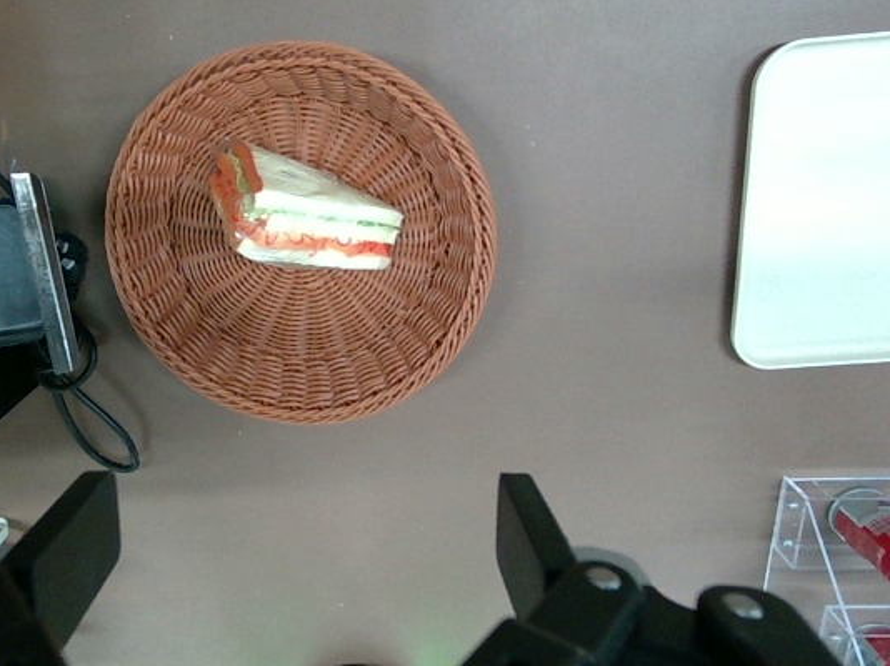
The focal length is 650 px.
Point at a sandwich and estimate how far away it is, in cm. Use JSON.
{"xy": [309, 212], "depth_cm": 42.5}
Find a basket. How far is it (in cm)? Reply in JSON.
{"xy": [167, 327], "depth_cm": 52.0}
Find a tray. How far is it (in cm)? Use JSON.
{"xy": [822, 198], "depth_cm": 51.0}
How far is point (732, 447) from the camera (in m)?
0.579
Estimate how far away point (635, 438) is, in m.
0.580
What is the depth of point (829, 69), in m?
0.483
